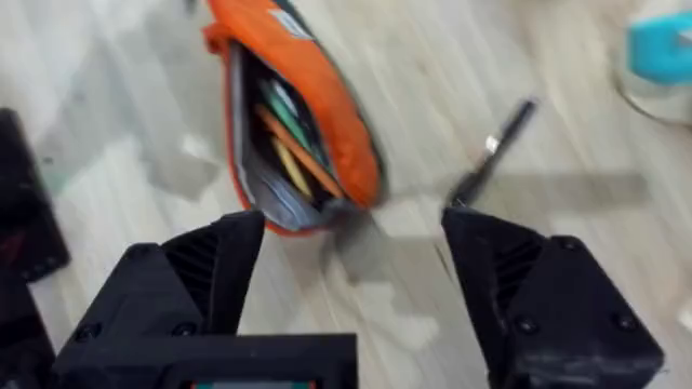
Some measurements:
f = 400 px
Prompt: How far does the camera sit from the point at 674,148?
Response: 30.8 cm

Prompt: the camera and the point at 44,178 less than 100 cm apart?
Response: Yep

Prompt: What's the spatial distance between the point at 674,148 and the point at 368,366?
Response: 31.5 cm

